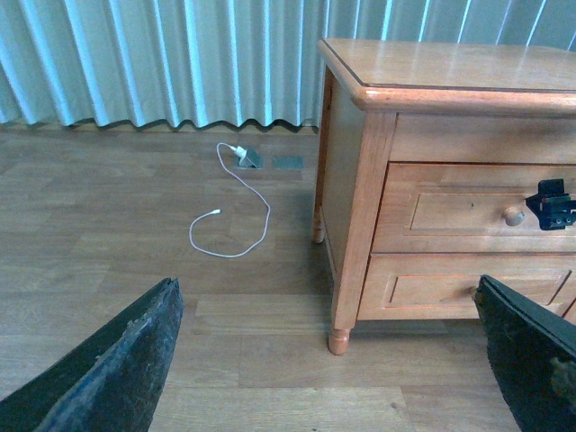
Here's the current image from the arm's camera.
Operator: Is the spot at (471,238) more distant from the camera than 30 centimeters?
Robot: Yes.
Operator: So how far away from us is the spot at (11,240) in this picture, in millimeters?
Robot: 994 millimeters.
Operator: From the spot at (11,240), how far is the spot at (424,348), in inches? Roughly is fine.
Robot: 43 inches.
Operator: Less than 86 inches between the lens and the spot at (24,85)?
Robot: Yes.
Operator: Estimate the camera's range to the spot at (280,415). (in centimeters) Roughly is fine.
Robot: 61 centimeters.
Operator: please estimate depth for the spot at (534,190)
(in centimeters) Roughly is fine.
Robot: 49 centimeters.
